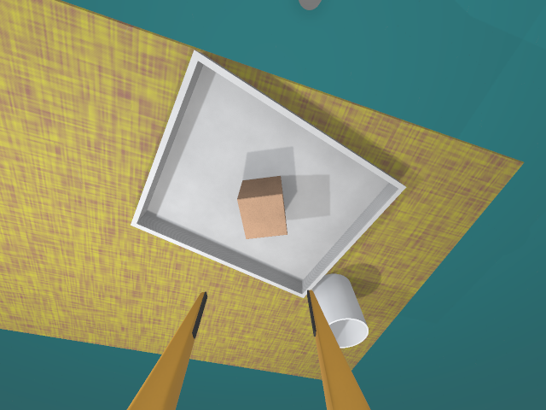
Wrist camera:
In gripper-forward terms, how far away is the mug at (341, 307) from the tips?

15.5 centimetres

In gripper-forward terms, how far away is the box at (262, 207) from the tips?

16.3 centimetres

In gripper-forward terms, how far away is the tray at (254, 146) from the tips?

22.7 centimetres

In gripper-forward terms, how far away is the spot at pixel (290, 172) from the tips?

22.7 centimetres

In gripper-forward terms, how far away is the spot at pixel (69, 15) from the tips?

23.0 centimetres

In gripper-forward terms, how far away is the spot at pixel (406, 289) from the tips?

22.9 centimetres

